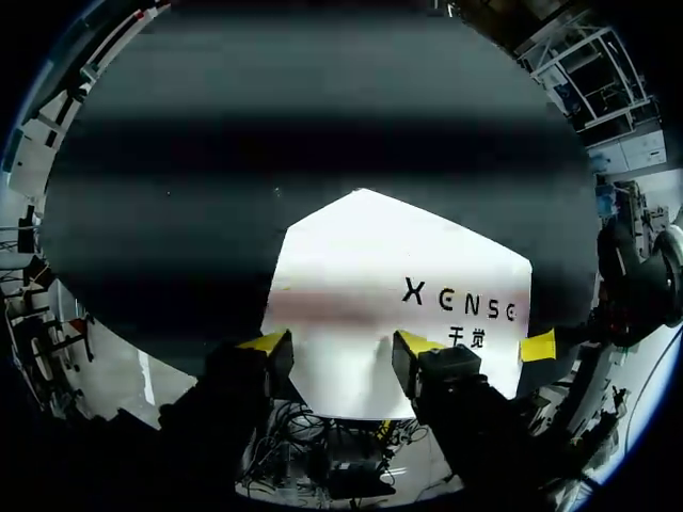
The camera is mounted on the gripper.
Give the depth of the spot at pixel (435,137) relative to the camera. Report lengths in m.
0.198 m

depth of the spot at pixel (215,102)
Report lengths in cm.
15.9 cm

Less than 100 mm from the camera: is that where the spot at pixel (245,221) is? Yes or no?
No

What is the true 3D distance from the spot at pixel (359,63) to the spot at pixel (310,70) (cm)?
5.7 cm

